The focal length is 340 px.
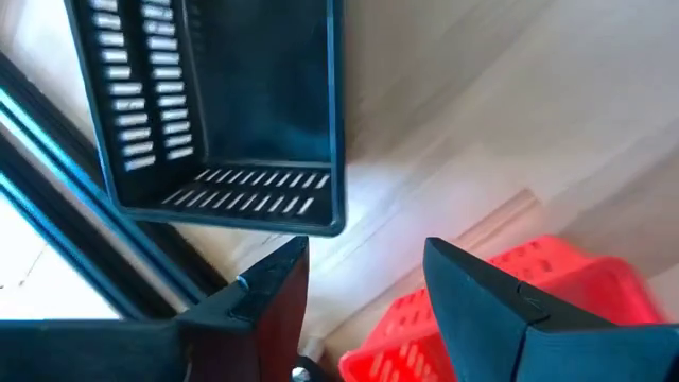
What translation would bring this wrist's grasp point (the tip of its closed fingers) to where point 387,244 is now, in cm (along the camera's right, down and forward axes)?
(1.5, 0.9, 7.8)

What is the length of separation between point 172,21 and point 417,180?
0.150m

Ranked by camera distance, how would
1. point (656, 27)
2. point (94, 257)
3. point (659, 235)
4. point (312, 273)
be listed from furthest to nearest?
1. point (94, 257)
2. point (312, 273)
3. point (659, 235)
4. point (656, 27)

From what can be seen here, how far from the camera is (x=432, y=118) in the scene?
160 millimetres

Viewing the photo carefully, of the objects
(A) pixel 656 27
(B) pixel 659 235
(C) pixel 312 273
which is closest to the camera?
(A) pixel 656 27

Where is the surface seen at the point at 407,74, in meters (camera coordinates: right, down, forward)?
(0.030, -0.055, 0.157)

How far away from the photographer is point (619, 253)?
0.156 meters

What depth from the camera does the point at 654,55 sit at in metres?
0.131

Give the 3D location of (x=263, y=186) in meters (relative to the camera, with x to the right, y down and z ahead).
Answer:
(-0.039, -0.004, 0.172)

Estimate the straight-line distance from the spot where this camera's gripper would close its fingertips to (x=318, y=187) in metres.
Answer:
0.064

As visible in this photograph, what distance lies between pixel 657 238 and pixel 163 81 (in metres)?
0.244

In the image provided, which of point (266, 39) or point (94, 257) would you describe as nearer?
point (266, 39)

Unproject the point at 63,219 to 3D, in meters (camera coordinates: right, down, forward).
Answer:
(-0.196, 0.018, 0.239)

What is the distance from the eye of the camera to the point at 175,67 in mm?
180

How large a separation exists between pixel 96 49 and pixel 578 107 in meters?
0.206

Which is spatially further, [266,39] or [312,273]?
[312,273]

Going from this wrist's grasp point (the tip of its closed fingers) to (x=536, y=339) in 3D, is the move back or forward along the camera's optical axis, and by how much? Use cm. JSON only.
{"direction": "back", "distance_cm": 5.3}

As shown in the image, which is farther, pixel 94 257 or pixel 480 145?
pixel 94 257

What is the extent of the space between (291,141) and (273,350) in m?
0.131

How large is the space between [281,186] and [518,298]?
0.408 feet

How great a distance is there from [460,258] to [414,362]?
0.102 metres

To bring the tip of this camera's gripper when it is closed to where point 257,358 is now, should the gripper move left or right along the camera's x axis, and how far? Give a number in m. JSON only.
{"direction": "left", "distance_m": 0.024}

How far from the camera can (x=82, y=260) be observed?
234 mm

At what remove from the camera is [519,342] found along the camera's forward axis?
61 mm

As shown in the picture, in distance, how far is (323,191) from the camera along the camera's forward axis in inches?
6.38

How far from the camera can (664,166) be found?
0.141m

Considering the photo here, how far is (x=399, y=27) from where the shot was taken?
0.498ft
